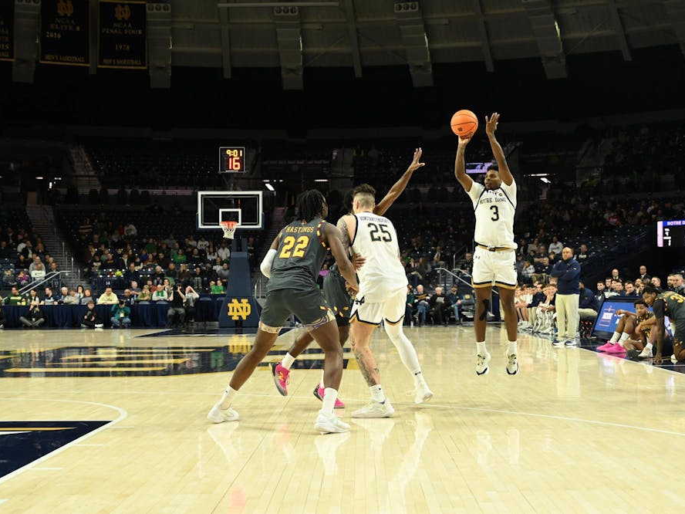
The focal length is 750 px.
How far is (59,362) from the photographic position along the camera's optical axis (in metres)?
12.0

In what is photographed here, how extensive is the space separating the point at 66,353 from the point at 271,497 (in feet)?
34.5

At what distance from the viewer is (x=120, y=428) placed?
6.21 m

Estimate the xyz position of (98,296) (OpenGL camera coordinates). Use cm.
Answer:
(-820, -134, -2554)

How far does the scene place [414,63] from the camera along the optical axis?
3035 cm

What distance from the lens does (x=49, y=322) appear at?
22.9 m

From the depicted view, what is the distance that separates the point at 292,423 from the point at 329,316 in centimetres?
103

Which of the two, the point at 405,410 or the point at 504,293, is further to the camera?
the point at 504,293

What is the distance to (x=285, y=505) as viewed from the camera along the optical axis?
3.93 metres

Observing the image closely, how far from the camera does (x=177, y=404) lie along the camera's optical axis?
24.5 ft

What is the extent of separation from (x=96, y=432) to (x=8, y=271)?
21.7 m

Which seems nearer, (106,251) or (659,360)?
(659,360)

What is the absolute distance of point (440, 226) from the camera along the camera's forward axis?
31.7 meters

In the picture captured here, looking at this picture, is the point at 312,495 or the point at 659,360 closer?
the point at 312,495

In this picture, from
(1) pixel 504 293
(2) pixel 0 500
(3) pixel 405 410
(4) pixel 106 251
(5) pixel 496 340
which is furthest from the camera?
(4) pixel 106 251

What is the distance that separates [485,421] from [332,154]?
30917mm

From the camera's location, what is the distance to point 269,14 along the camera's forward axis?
2924 cm

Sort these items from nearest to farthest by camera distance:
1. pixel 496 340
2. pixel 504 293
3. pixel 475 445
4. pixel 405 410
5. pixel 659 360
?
pixel 475 445 < pixel 405 410 < pixel 504 293 < pixel 659 360 < pixel 496 340

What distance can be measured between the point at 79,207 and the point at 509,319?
28288 mm

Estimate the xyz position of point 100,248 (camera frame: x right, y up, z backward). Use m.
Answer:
(-9.27, 0.34, -29.14)

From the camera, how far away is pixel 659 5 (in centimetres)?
2718

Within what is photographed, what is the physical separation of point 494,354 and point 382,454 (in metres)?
7.85

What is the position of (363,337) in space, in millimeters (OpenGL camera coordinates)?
(194, -735, -6868)
